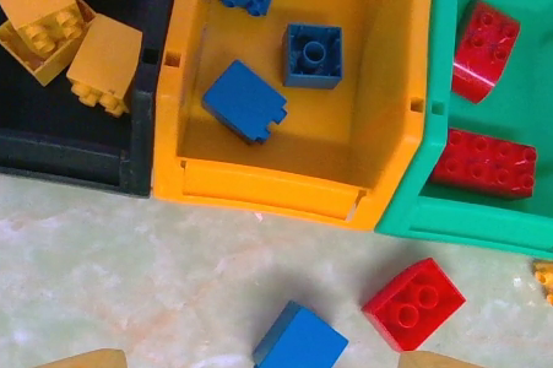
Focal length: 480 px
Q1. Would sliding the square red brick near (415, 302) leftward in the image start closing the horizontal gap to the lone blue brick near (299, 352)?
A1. yes

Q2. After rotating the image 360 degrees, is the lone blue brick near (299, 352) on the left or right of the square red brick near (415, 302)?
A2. left

